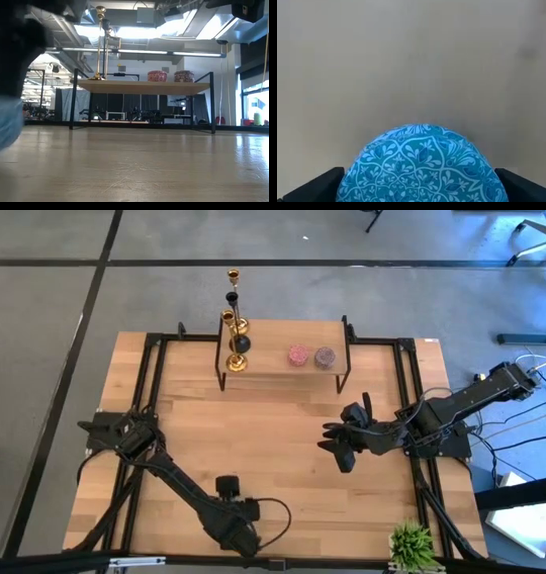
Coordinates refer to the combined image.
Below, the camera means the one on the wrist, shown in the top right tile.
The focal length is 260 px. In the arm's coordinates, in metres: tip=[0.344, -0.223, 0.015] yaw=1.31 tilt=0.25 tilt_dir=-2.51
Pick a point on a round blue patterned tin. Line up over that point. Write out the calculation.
Round blue patterned tin: at (422, 200)
Going straight down, the gripper lands at: (417, 179)
Error right in the image: about 0.005 m
Error up in the image: about 0.002 m
Image right, in the arm's axes = (cos(yaw), sin(yaw)) = (cos(1.31), sin(1.31)) = (0.258, 0.966)
Image up, in the arm's axes = (-sin(yaw), cos(yaw)) = (-0.966, 0.258)
Move = error right * image right + error up * image up = 0.005 * (0.258, 0.966) + 0.002 * (-0.966, 0.258) = (-0.001, 0.005) m
New position = tip + move = (0.344, -0.223) + (-0.001, 0.005) = (0.343, -0.218) m
Length of the move = sqrt((-0.001)^2 + 0.005^2) = 0.005 m
Lined up before moving (within 0.02 m)? 0.005 < 0.02, so yes
